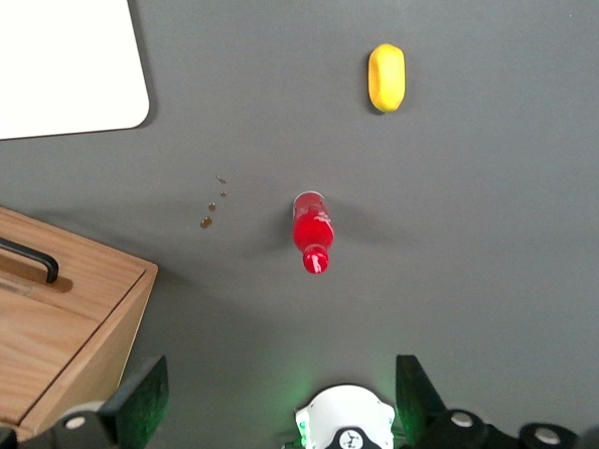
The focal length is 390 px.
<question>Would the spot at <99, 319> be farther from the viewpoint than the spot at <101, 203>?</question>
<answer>Nope.</answer>
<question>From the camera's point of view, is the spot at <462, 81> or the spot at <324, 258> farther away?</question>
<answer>The spot at <462, 81>.</answer>
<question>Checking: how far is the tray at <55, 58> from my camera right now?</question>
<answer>51.1 cm.</answer>
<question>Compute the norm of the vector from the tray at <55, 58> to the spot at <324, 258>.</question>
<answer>44.0 cm.</answer>
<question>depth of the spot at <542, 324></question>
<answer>68.3 cm.</answer>
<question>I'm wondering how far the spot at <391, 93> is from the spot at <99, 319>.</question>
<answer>45.8 cm.</answer>
